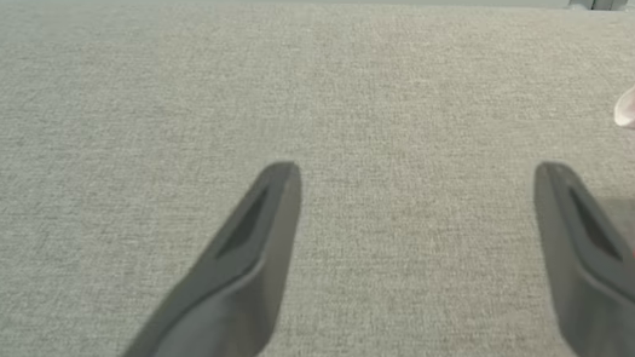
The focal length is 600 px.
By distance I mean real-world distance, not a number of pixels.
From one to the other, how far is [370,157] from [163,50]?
0.149 metres

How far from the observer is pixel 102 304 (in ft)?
0.660

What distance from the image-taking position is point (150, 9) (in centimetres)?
37.9

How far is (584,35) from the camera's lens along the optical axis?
342 mm

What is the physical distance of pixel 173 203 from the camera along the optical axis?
0.765 ft

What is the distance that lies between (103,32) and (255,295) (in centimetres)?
31.1

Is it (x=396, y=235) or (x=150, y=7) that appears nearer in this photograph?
(x=396, y=235)

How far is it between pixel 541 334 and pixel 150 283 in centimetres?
12.9

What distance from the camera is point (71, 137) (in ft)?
0.888

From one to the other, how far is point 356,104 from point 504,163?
0.252 feet

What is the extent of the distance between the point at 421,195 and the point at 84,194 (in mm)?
131

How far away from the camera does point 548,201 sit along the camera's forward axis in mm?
97

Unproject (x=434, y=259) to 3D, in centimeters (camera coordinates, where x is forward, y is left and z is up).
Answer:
(20.5, -4.2, -2.8)

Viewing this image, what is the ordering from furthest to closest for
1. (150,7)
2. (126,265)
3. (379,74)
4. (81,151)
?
(150,7)
(379,74)
(81,151)
(126,265)

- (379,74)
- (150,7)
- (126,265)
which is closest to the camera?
(126,265)

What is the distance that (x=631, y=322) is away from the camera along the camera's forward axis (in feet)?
0.233

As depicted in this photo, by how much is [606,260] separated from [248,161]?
7.24 inches

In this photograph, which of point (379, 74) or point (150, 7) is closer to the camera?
point (379, 74)

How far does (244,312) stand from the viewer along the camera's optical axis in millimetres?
80

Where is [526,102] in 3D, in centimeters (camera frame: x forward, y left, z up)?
(27.6, -10.2, 3.7)

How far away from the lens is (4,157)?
263 millimetres

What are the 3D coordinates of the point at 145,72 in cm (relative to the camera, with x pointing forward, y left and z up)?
(31.2, 8.7, 5.5)
